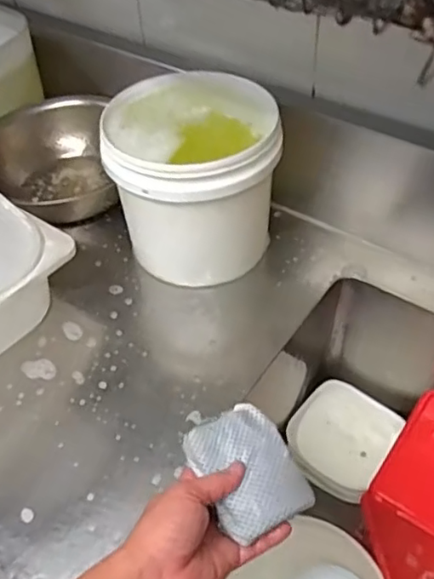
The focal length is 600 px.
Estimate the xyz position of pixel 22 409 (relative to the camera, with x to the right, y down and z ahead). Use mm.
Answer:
(-221, 136, 687)

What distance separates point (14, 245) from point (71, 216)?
0.454 ft

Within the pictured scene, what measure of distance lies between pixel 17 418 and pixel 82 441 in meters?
0.085

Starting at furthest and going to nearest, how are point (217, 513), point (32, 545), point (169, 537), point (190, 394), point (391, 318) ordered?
1. point (391, 318)
2. point (190, 394)
3. point (32, 545)
4. point (217, 513)
5. point (169, 537)

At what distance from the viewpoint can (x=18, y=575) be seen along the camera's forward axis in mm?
572

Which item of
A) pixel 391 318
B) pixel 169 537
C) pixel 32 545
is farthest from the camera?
pixel 391 318

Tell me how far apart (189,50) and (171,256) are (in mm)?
533

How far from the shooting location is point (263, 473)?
0.519m

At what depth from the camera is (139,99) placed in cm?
75.5

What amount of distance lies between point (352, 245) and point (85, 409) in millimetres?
413

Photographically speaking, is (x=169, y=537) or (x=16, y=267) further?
(x=16, y=267)

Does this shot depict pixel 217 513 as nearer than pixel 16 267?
Yes

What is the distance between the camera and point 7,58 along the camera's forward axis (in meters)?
0.955

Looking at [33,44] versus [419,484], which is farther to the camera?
[33,44]

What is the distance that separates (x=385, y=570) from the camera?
71.3cm

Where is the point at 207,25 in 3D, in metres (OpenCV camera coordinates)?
(-0.019, -0.498, 1.103)

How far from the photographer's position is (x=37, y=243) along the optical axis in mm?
726

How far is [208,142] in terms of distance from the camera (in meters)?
0.716

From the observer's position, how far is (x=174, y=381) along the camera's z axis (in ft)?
2.287

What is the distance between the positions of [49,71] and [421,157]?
630mm

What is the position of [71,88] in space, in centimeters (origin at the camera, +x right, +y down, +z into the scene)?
(-25.5, -35.2, 103.4)

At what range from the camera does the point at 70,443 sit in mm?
656

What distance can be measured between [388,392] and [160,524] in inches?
21.06
